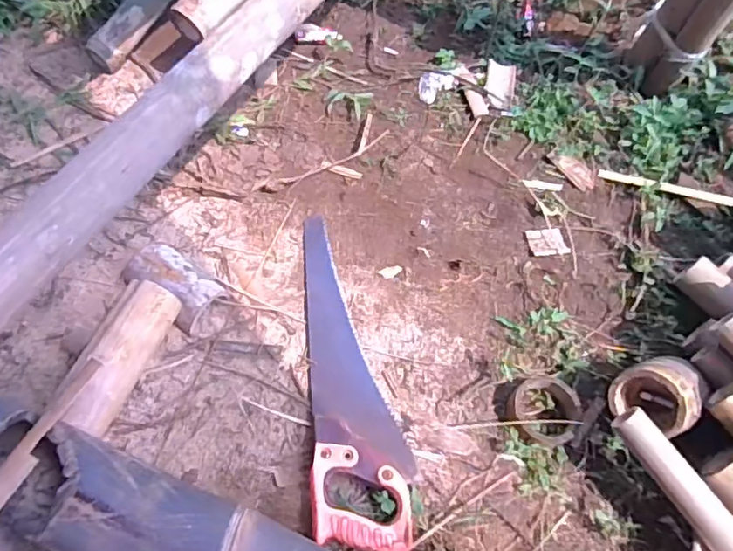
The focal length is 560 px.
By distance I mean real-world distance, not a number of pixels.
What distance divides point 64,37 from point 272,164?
521 mm

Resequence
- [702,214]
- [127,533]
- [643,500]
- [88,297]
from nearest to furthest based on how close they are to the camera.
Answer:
[127,533] → [643,500] → [88,297] → [702,214]

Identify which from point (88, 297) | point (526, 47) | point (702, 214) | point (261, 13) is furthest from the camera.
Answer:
point (526, 47)

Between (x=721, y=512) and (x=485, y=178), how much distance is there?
1.803 ft

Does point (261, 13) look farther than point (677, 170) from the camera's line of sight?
No

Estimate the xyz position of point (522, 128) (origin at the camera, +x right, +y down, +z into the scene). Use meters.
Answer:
(0.272, -0.260, 0.985)

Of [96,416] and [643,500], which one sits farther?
[643,500]

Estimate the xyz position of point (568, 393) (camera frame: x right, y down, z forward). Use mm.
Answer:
(255, 146, 743)

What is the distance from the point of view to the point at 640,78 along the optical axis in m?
1.006

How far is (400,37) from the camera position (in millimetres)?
1102

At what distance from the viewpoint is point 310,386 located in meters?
0.746

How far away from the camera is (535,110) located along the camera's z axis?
0.998 meters

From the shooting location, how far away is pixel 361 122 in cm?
97.1

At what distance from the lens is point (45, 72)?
3.260ft

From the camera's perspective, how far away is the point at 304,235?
2.820 ft

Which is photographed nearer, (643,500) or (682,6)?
(643,500)

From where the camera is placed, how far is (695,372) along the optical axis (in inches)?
28.52

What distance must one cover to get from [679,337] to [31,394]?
86.9cm

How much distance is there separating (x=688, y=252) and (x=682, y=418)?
32.6 centimetres

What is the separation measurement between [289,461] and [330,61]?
72.6cm

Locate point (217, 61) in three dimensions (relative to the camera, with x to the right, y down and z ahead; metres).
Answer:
(-0.156, -0.224, 0.567)

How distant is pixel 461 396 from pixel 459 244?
0.791ft

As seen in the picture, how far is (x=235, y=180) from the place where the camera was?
2.970 ft
